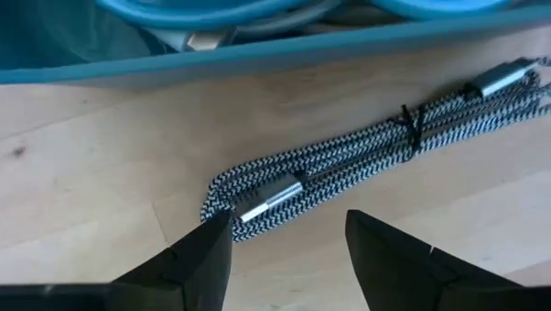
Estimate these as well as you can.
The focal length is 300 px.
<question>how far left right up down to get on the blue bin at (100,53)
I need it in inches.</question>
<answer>left by 3.2 in, up by 2.3 in</answer>
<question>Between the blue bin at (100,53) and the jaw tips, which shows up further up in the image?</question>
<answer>the blue bin at (100,53)</answer>
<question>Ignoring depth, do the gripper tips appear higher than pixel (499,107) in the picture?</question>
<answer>no</answer>
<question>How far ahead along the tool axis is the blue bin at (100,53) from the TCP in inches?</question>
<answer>1.6 in</answer>
